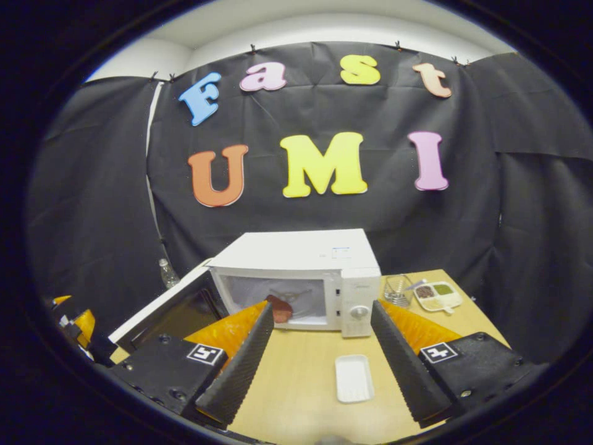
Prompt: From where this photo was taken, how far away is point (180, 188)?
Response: approx. 893 millimetres

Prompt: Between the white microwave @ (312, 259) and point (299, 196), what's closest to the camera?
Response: the white microwave @ (312, 259)

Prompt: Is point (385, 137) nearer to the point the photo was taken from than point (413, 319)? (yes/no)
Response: no

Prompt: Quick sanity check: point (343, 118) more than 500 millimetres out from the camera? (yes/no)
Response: yes

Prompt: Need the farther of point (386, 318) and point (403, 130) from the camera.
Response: point (403, 130)

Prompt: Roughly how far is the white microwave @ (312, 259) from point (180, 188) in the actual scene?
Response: approx. 846 millimetres

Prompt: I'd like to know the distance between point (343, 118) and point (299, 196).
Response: approx. 451 millimetres

